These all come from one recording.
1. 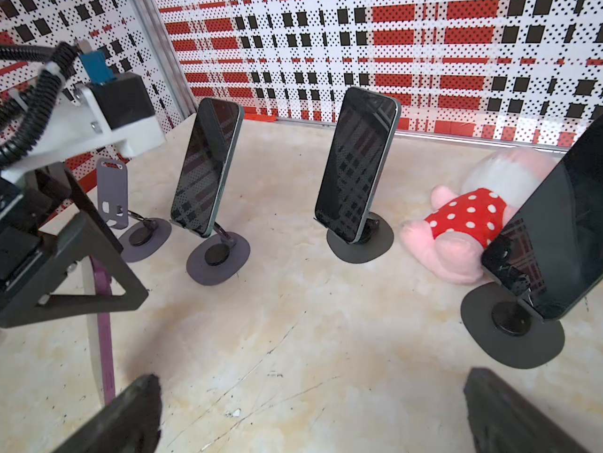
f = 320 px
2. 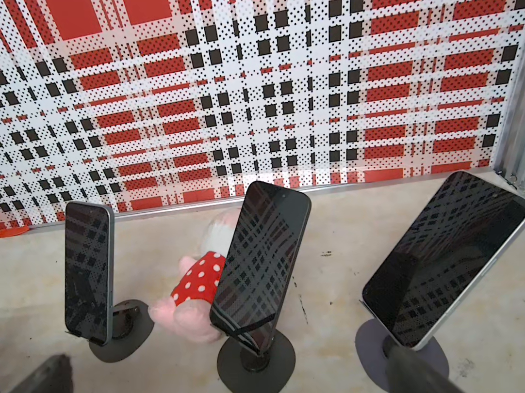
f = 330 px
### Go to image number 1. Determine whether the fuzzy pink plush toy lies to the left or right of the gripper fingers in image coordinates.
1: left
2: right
2

